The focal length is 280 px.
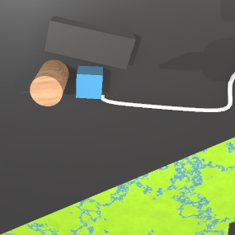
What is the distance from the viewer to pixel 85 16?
14.17 inches

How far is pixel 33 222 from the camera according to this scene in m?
1.646

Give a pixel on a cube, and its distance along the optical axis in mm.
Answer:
[89,82], 368 mm

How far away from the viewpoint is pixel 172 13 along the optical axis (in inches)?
14.41

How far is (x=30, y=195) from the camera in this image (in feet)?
1.665

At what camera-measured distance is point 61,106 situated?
421 mm

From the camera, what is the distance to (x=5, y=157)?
1.523 feet

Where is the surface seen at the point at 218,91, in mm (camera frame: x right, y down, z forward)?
(129, -36, 419)

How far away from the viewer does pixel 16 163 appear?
47.1 cm

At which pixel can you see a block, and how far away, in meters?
(89, 42), 0.344 meters

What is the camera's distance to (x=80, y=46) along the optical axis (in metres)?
0.346

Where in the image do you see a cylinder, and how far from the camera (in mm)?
[49, 83], 335 mm
